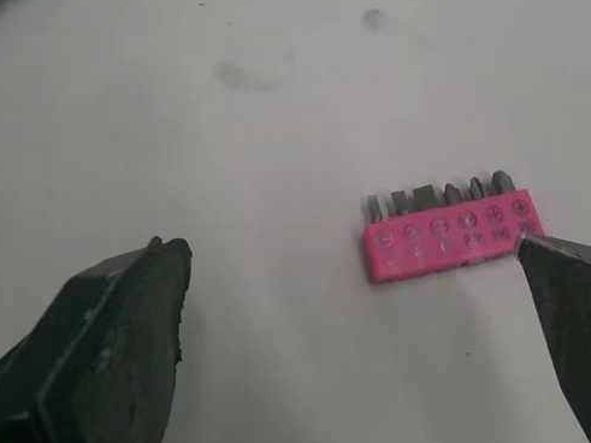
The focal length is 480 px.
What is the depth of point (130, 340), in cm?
6.7
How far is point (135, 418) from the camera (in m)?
0.066
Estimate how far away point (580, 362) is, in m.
0.076
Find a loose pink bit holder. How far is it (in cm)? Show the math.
Position in the image: (447, 235)
Edges: (364, 254), (538, 218)
Size in pixels = √((538 − 364)² + (254 − 218)²) = 178 px
Actual size ≈ 5.2 cm
Depth = focal length × actual size ÷ size in pixels = 480 × 5.2 ÷ 178 = 14.0 cm
